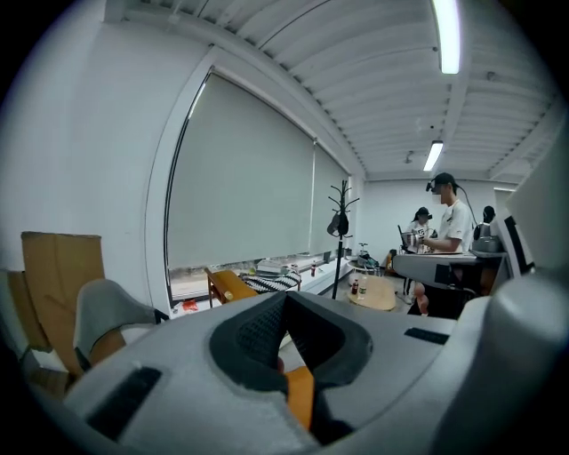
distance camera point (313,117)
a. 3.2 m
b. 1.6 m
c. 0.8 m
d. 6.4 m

b

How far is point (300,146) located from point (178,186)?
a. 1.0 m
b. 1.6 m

b

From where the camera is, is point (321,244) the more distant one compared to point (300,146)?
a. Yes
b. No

a

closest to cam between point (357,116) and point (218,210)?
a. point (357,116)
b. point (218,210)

b

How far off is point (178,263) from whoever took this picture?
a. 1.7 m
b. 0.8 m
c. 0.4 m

b

